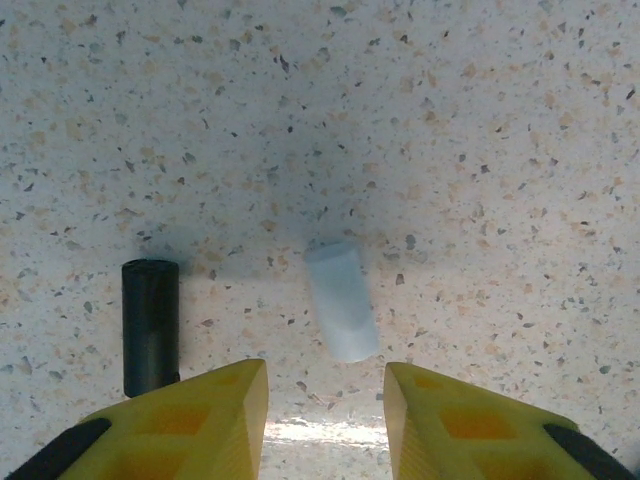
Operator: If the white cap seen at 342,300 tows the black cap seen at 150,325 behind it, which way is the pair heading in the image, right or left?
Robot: right
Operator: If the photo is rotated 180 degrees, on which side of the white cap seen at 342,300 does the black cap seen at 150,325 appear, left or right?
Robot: right
